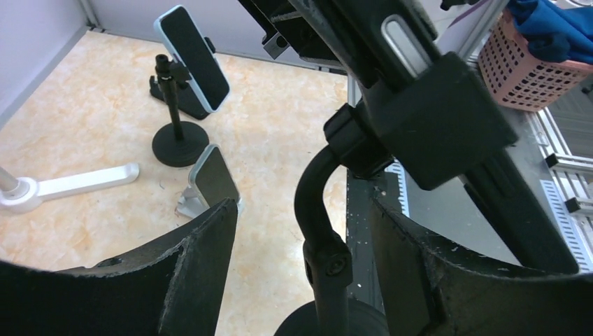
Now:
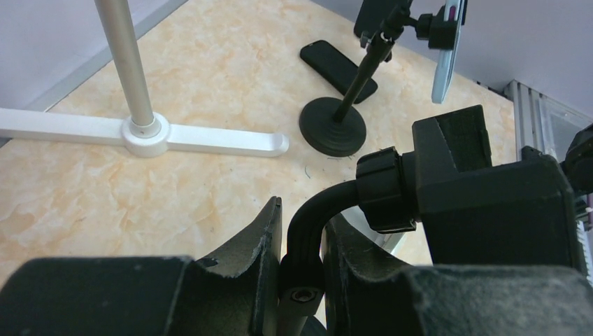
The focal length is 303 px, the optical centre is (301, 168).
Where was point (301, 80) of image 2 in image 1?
[153, 114]
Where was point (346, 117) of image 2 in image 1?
[185, 134]
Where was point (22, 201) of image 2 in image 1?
out of view
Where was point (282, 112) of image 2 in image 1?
[138, 144]
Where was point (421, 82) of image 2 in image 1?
[262, 84]
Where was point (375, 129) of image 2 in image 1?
[219, 135]
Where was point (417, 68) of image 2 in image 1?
[258, 72]
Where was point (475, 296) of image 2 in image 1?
on the gripper
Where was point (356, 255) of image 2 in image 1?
on the gripper
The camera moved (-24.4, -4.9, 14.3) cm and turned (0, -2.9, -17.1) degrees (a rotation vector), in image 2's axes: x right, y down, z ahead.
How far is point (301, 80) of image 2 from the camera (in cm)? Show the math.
Match in image 1: (153, 114)
Lens distortion: small
With the camera's turn undone = (153, 114) rotated by (0, 2.9, 17.1) degrees = (193, 77)
Parallax in x = 193 - 301 = -108 px
Pixels from centre = 193 - 301 = -108 px
Depth = (focal length · move right - pixels from centre · move ahead) / parallax = (303 · (-24.4) - (-108) · 14.3) / (-108) = (-7393.2 - (-1544.4)) / (-108) = -5848.8 / (-108) = 54.2 cm
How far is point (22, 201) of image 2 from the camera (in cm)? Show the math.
Match in image 1: out of view, so can't triangulate
Depth by eye ≈ 33.0 cm
